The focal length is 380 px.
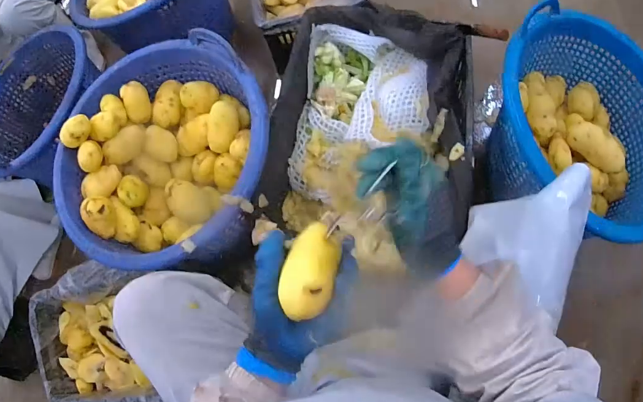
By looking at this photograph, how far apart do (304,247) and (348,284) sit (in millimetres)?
72

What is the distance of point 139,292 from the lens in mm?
446

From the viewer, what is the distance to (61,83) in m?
0.97

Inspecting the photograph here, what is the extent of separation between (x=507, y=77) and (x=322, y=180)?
406mm

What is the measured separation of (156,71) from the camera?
2.300 ft

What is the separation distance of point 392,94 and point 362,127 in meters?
0.09

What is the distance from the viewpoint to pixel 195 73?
725 millimetres

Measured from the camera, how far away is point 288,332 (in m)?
0.37

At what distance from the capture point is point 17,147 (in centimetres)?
88.8

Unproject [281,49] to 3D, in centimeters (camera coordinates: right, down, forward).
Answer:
(-9.3, -38.2, 90.3)

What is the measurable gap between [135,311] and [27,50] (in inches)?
36.20

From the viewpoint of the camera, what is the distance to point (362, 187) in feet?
1.21

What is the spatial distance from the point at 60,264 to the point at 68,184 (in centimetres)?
53.4

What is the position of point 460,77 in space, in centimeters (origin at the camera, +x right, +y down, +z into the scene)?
(26.6, -22.2, 64.4)

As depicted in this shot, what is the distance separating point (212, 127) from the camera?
707 mm

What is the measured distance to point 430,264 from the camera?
0.35 meters

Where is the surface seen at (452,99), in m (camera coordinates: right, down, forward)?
(0.246, -0.180, 0.648)

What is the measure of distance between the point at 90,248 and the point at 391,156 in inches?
21.34
